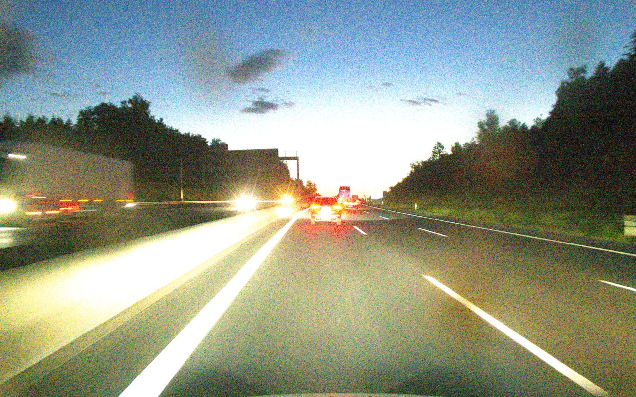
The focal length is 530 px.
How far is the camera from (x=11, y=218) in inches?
1056

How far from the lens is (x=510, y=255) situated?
51.8 feet

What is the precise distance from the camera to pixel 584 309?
7.81 metres

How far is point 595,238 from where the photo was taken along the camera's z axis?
23.4 meters

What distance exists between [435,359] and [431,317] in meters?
1.93

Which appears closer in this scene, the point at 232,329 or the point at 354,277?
the point at 232,329

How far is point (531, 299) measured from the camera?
8486 millimetres

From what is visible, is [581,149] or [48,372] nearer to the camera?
[48,372]

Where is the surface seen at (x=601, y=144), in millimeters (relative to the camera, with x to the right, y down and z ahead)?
(19130, -3342, 36752)

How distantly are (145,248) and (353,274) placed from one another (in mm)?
4279

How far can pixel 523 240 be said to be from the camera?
21680mm

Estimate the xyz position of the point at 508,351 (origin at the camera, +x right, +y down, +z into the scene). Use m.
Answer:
(1.93, 1.56, 5.57)

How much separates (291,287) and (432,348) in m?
4.00

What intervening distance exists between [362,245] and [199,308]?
427 inches

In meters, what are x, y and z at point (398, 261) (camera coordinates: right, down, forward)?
(1.92, 1.59, 13.54)

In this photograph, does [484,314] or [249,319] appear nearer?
[249,319]

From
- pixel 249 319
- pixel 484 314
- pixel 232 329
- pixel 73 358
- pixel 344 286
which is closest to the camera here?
pixel 73 358

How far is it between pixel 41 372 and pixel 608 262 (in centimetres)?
1390

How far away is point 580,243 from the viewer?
20277mm

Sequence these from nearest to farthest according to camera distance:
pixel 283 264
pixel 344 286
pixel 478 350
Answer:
1. pixel 478 350
2. pixel 344 286
3. pixel 283 264

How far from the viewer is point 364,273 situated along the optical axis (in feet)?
36.2

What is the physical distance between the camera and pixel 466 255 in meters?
15.4

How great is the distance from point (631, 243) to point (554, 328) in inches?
662
